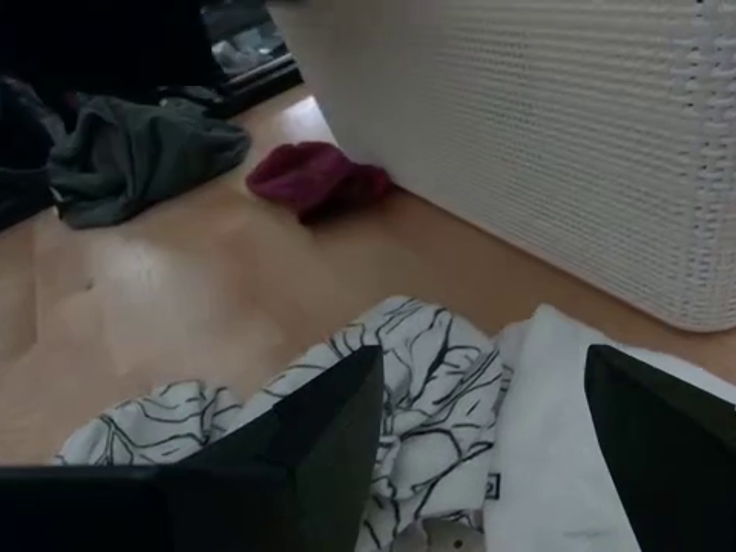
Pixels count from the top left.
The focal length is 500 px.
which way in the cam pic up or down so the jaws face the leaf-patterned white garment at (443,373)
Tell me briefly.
In the picture, down.

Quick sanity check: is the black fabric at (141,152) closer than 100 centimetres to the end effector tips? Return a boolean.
true

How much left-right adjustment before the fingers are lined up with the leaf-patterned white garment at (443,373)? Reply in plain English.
Roughly 0.9 centimetres to the left for the leaf-patterned white garment at (443,373).

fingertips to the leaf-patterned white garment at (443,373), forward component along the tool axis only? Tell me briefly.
4.8 centimetres or so.

